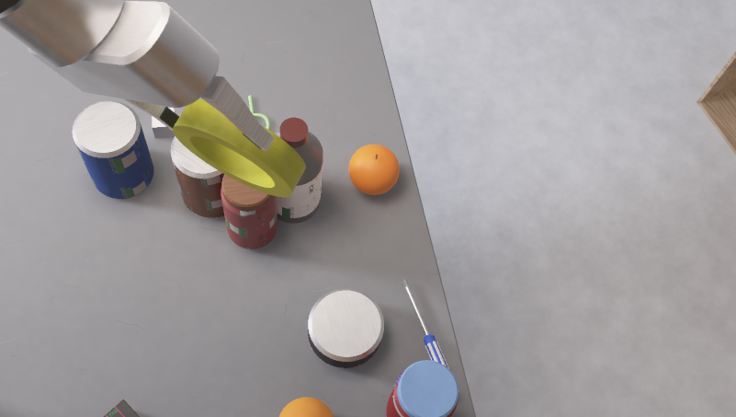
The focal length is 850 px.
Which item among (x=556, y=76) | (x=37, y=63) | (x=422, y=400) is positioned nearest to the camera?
(x=422, y=400)

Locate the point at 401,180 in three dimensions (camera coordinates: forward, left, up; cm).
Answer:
(106.4, -4.2, 3.5)

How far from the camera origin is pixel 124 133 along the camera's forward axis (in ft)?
3.078

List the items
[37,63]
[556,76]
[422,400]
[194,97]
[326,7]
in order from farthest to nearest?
[556,76], [326,7], [37,63], [422,400], [194,97]

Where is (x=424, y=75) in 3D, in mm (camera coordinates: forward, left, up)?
(2125, -140, 331)

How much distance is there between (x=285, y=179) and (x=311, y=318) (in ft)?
1.071

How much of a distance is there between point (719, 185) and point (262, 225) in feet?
4.813

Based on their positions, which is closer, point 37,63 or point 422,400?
point 422,400

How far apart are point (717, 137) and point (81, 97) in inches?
63.32

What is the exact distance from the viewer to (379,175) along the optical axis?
100.7 centimetres

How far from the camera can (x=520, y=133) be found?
2.073 m

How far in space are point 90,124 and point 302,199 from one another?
0.249m

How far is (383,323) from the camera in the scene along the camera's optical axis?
94.8 centimetres

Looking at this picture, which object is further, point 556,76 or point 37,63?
point 556,76

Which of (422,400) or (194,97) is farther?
(422,400)

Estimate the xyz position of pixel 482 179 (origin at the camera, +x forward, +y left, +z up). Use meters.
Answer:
(2.008, -0.272, 0.067)

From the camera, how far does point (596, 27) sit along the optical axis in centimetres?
223.5

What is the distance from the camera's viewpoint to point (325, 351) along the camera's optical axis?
0.927m

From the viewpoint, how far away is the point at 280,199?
3.202 feet

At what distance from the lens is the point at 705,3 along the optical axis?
229.9 cm

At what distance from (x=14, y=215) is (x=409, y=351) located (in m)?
0.492

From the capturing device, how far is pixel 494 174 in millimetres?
2018

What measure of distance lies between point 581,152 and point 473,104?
0.286 meters
